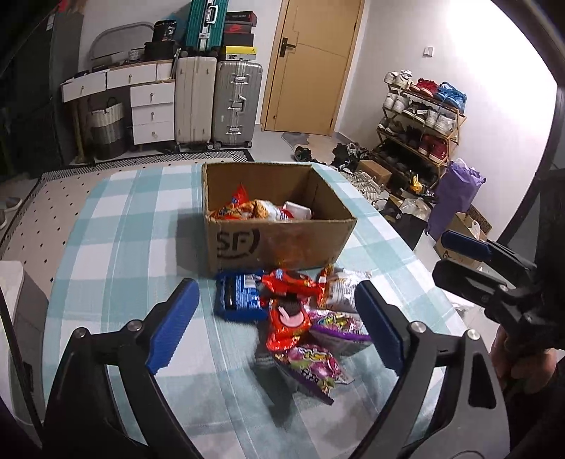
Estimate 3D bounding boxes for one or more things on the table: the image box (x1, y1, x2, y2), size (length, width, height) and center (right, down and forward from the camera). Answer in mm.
purple snack bag: [273, 344, 342, 405]; [74, 47, 65]; [29, 152, 194] mm
blue snack package: [219, 274, 268, 322]; [60, 53, 31]; [-53, 92, 264] mm

